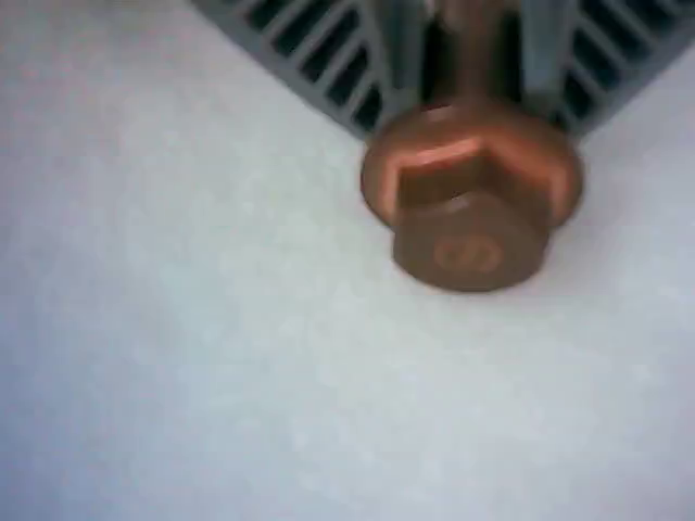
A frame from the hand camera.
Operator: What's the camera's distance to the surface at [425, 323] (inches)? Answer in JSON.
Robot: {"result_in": 5.4}
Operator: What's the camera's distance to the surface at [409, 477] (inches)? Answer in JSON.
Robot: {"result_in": 6.5}
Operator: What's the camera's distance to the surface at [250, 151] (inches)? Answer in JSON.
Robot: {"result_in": 4.4}
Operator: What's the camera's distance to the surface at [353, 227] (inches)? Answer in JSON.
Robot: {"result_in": 4.8}
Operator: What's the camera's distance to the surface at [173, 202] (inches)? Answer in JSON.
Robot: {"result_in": 4.6}
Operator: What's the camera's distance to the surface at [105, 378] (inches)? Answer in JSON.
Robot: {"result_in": 5.4}
